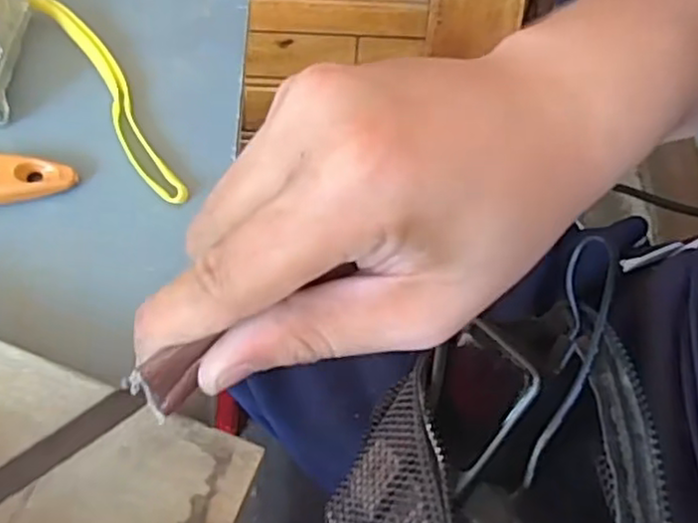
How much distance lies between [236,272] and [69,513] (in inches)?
3.39

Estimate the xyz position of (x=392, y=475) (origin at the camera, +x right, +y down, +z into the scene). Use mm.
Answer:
(19, 98, 331)

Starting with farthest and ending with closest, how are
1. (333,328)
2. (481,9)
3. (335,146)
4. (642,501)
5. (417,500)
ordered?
(481,9) → (417,500) → (642,501) → (333,328) → (335,146)

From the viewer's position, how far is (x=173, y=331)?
0.570 ft

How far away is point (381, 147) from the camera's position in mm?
155

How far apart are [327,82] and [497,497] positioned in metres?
0.210

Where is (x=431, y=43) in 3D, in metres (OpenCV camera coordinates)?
(0.070, -0.190, 0.590)

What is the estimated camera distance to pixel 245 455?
0.660ft

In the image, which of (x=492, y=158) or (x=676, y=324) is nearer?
(x=492, y=158)

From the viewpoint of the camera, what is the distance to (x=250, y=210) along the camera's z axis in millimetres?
172

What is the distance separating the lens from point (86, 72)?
28.0 cm

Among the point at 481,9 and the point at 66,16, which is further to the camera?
the point at 481,9

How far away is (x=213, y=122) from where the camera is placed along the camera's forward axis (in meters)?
0.281

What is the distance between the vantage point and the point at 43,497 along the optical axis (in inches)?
7.43

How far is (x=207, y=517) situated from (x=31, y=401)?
0.204ft

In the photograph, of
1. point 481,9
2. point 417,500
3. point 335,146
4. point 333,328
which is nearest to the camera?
point 335,146

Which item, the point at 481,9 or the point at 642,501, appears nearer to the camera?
the point at 642,501

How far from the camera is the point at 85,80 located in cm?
27.8

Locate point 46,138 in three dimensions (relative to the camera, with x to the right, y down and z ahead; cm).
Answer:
(-12.3, -5.0, 26.5)

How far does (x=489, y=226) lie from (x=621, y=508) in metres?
0.140

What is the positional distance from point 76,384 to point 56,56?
15.7cm

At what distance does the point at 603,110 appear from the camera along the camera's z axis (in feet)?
0.658

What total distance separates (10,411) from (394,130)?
138 mm
